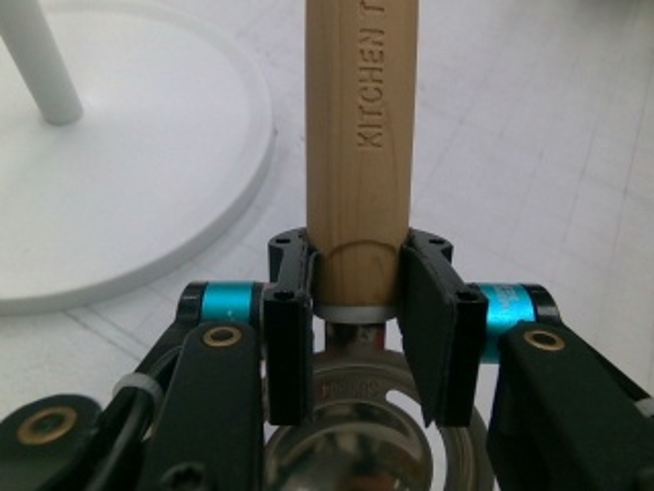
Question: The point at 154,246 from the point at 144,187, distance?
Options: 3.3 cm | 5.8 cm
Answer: 3.3 cm

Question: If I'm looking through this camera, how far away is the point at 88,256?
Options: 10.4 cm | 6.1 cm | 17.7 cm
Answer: 17.7 cm

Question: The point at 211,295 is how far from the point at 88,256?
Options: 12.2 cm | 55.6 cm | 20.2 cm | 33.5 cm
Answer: 12.2 cm

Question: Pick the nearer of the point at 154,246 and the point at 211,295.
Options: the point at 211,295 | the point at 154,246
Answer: the point at 211,295

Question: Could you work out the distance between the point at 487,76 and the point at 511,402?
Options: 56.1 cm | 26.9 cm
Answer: 26.9 cm

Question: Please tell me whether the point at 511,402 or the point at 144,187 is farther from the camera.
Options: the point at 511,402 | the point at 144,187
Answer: the point at 144,187

